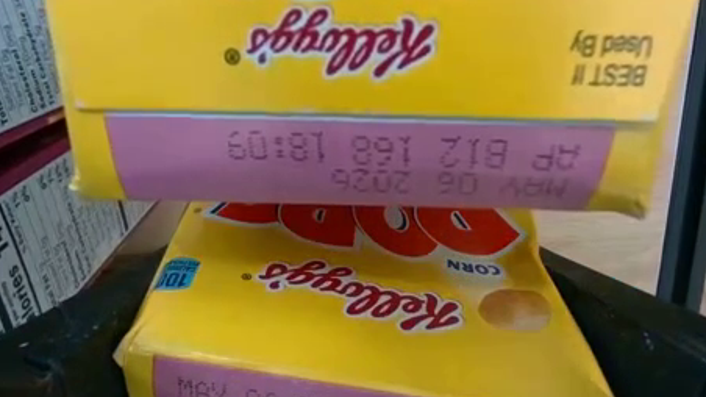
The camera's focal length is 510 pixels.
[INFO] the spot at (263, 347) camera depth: 67 mm
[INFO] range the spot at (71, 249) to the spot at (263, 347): 90 mm
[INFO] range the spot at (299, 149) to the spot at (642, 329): 53 mm
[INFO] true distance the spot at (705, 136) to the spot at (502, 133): 198 mm
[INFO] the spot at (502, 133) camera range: 59 mm
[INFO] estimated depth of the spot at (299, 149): 60 mm
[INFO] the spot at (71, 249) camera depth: 131 mm
